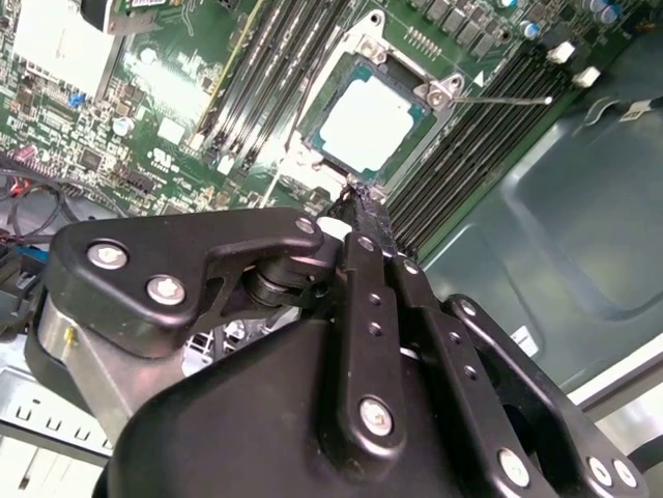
(1) Tell me the distance from the viewpoint to pixel (183, 65). (Unit: centimeters) Format: JSON
Solution: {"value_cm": 22.8}
(2) What depth does the camera see pixel (465, 199) at, in centimeters? Format: JSON
Solution: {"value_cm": 26.4}
(3) When you look at this picture and think about how far things are from the camera, which would you say is nearer, pixel (558, 463) or pixel (16, 342)? Format: JSON
Solution: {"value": "pixel (558, 463)"}
(4) Checking: how far is pixel (643, 59) from my camera right now, in centimeters? Format: JSON
Solution: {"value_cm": 20.5}
(5) Pixel (577, 351) is less than 9 centimeters from camera, true? Format: JSON
Solution: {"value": false}
(6) Pixel (465, 199) from pixel (558, 463), distance, in centimeters? Format: JSON
Solution: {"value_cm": 19.7}
(7) Tell me the distance from the viewpoint to pixel (262, 146). (Unit: centimeters) Format: JSON
Solution: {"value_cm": 25.0}
